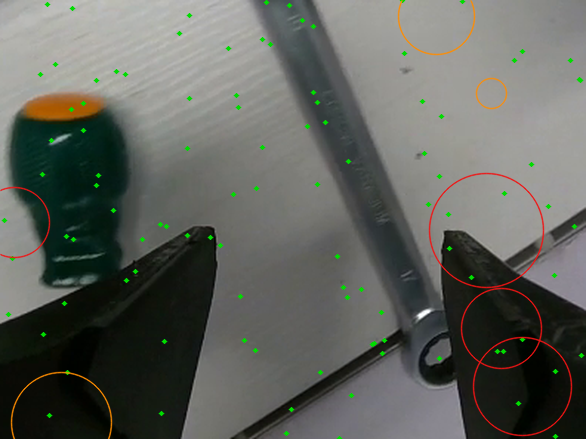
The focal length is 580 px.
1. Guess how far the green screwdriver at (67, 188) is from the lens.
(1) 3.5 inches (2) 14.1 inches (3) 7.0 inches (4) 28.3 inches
3
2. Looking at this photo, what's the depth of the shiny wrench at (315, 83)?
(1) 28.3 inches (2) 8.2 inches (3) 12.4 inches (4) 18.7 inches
2
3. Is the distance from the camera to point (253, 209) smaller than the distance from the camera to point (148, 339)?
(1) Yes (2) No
2
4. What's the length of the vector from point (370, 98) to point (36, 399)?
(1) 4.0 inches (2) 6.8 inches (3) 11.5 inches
2
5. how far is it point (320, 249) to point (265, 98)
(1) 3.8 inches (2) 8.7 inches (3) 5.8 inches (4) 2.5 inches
4
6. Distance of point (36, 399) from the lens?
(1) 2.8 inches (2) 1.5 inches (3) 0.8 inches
1
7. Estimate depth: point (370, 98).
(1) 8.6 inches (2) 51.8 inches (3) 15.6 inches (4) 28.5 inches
1
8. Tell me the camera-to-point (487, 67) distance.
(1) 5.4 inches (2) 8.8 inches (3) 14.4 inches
2
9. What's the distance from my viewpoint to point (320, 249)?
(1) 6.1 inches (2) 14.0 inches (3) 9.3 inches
3
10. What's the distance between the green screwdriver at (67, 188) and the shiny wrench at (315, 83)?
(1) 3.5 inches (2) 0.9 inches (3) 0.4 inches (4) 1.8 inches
1
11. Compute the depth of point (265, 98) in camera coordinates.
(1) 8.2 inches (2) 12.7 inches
1
